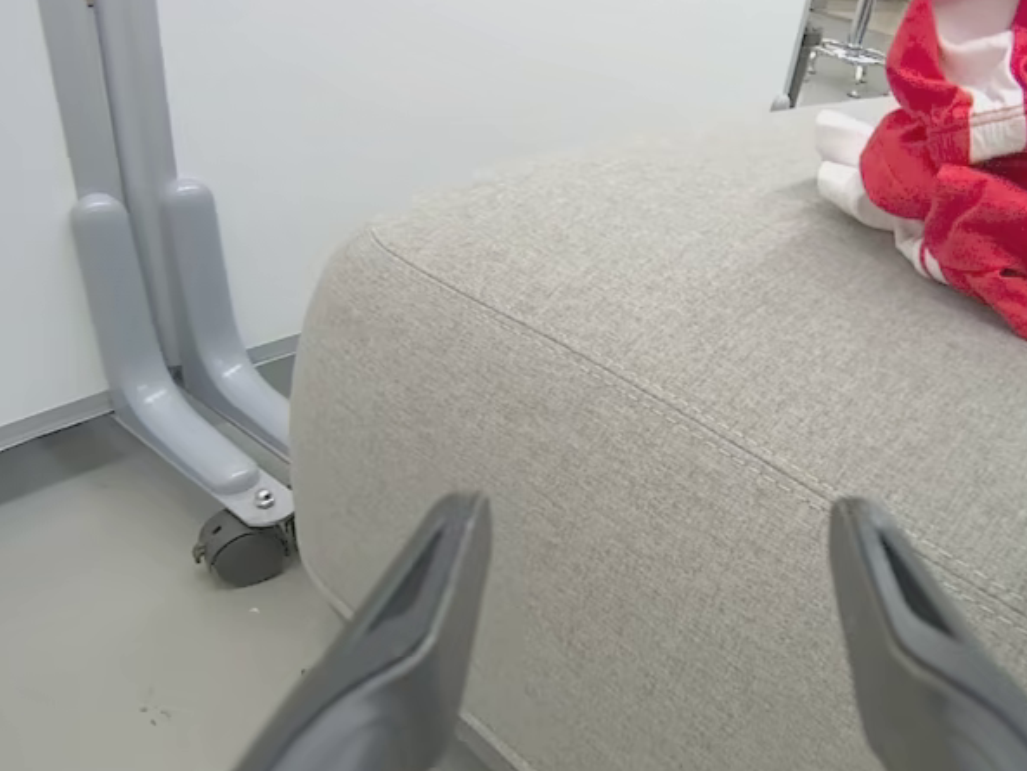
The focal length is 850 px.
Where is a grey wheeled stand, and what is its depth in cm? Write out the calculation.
Pixel: (144, 215)
Edge pixels: (76, 248), (213, 210)
Size in pixels = √((213 - 76)² + (248 - 210)²) = 142 px
True size ≈ 10.2 cm
Depth = focal length · true size / size in pixels = 850 · 10.2 / 142 = 61.1 cm
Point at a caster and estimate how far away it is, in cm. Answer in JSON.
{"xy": [245, 553], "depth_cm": 63.5}
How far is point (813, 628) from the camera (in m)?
0.291
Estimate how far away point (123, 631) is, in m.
0.593
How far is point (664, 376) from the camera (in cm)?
33.5
